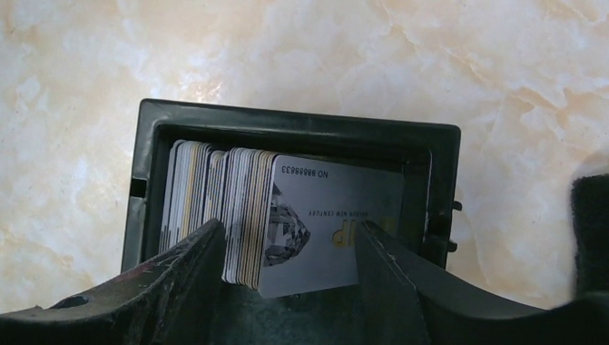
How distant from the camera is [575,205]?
196mm

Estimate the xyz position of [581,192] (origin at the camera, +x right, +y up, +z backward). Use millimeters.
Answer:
(137, -10, -194)

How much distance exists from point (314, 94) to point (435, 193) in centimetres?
10.6

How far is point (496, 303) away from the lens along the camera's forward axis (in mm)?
71

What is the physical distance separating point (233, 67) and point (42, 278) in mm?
179

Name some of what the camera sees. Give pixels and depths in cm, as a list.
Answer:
- black box (298, 127): 14.3 cm

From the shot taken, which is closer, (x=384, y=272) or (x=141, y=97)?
(x=384, y=272)

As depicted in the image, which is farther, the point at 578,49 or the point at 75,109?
the point at 75,109

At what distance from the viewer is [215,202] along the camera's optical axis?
0.15 metres

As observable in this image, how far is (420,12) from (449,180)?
0.12m

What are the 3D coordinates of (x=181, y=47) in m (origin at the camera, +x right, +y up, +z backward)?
(-0.073, 0.074, -0.232)

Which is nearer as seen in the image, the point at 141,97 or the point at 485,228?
the point at 485,228

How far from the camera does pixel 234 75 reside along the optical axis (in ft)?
0.74

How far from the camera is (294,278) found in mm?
157

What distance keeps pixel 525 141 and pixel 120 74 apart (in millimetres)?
234

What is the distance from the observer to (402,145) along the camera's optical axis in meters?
0.14

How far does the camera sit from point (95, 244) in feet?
0.78

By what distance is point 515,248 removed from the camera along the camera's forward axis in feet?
0.67
